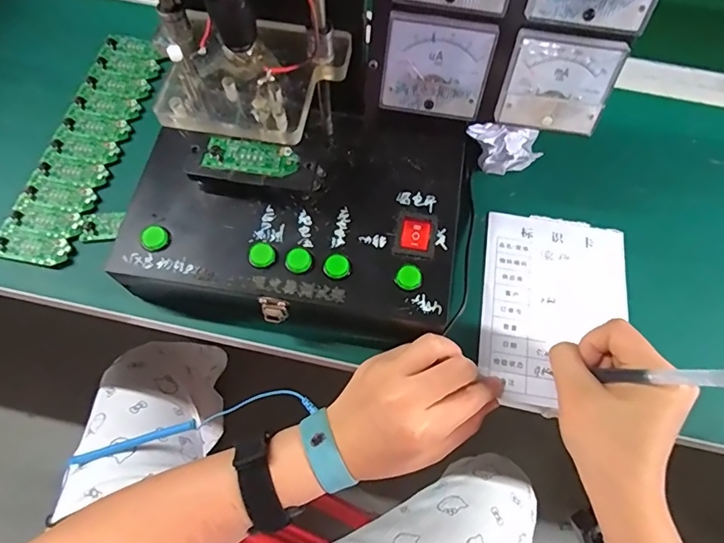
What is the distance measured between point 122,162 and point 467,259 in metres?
0.29

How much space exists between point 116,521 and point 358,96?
31.7 centimetres

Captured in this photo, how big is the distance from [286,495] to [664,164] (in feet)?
1.29

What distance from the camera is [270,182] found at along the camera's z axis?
310 mm

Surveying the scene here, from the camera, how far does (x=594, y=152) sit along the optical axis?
1.310 feet

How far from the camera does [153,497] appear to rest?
309mm

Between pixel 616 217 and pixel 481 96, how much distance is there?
16.1cm

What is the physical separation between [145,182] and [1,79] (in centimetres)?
22.3

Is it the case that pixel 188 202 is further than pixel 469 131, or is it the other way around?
pixel 469 131

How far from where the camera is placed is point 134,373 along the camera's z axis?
0.58 metres

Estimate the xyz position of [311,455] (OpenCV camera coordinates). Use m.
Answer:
(-0.033, 0.120, 0.314)

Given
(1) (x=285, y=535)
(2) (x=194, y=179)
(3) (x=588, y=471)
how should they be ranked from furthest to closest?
(1) (x=285, y=535)
(2) (x=194, y=179)
(3) (x=588, y=471)

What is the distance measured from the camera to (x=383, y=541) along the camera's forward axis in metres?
0.49

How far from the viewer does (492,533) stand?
20.14 inches

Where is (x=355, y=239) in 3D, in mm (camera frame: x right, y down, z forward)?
(-4, -21, 314)

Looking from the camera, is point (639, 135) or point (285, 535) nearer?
point (639, 135)

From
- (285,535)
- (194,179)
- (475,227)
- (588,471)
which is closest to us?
(588,471)

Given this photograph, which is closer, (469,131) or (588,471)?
(588,471)

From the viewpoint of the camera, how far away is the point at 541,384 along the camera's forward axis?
33.1 centimetres

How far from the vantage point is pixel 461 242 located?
1.205 feet

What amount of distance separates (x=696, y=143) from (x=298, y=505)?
1.404 feet

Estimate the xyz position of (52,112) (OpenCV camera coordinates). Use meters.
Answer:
(-0.265, -0.136, 0.412)

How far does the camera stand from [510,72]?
11.70 inches
